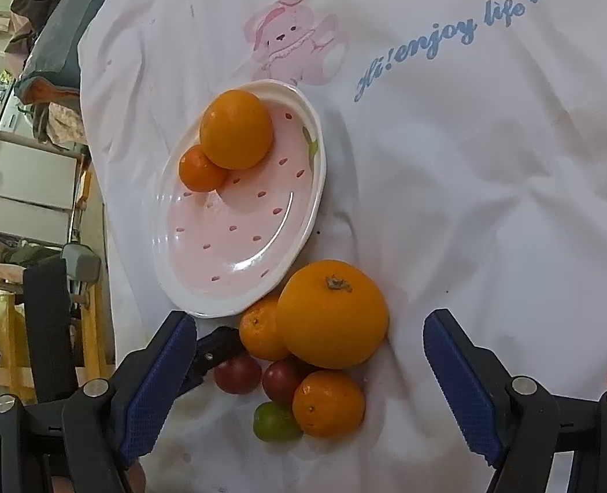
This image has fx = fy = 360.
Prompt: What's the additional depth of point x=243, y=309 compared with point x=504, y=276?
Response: 3.1 inches

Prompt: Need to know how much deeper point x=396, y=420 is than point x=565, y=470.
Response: 2.6 inches

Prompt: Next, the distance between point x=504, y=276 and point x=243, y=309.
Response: 6.3 inches

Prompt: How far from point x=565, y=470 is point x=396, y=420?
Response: 3.9 inches

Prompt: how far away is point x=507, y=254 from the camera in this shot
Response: 6.1 inches

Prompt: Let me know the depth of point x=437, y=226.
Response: 6.9 inches

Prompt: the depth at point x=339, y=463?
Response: 7.5 inches

